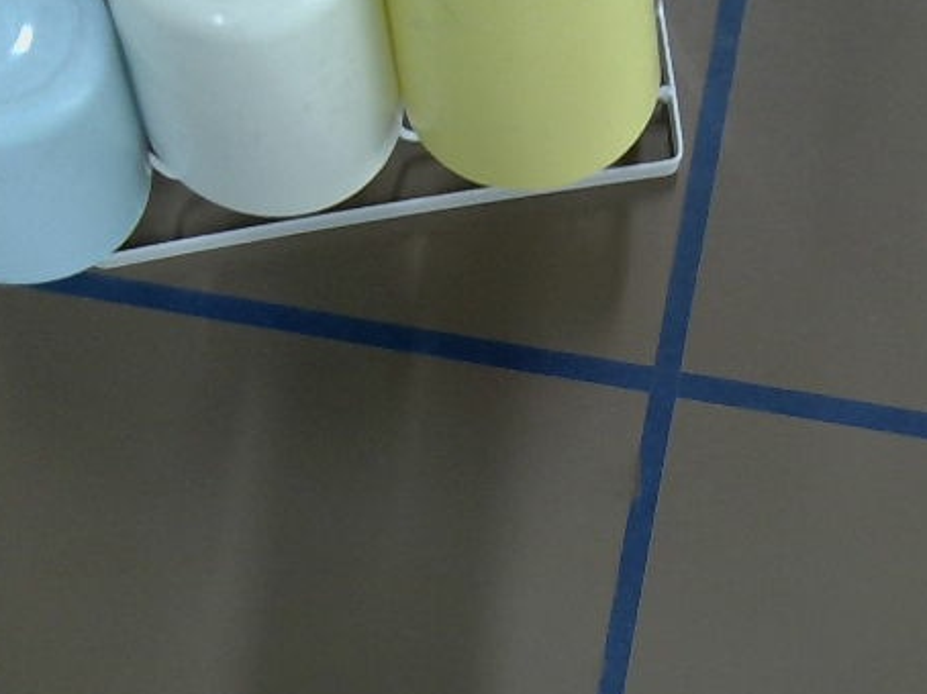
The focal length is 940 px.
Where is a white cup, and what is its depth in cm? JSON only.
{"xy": [254, 66], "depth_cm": 21.0}
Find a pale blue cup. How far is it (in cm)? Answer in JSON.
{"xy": [13, 127], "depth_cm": 20.5}
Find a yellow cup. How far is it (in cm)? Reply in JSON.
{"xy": [519, 45], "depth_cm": 22.0}
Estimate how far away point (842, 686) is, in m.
0.352
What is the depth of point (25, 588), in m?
0.361
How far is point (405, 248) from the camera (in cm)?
35.7
